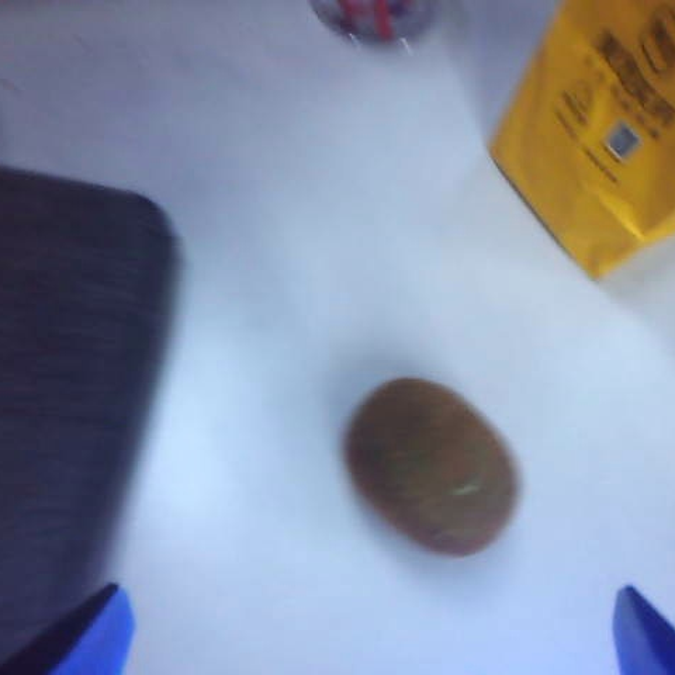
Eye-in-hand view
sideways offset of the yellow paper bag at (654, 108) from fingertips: Right by 9.1 centimetres.
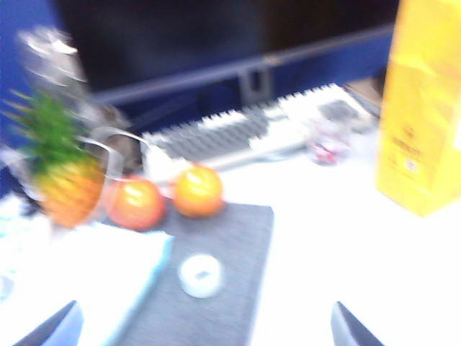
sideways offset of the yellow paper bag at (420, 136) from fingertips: Right by 22.8 centimetres.
